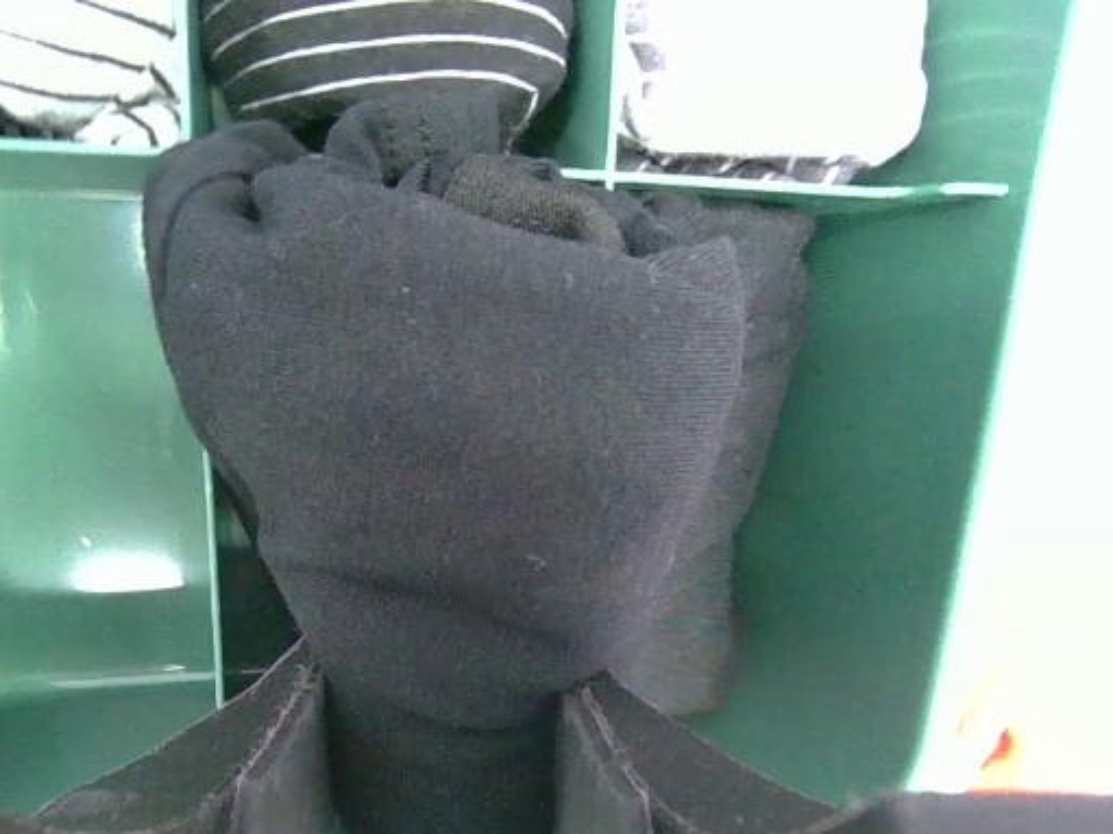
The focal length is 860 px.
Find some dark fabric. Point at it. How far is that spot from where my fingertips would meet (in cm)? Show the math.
Where the fingertips would meet: at (443, 642), depth ≈ 14.9 cm
Dark fabric: at (462, 412), depth ≈ 8.9 cm
Ahead = object depth - fingertip depth = 8.9 - 14.9 = -6.0 cm
Right of the fingertips ≈ 0.3 cm
Down from the fingertips ≈ -3.2 cm
Distance = √(ahead² + right² + down²) = √((-6.0)² + 0.3² + (-3.2)²) = 6.8 cm
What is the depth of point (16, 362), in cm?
17.3
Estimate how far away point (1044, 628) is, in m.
0.241
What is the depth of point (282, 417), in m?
0.092
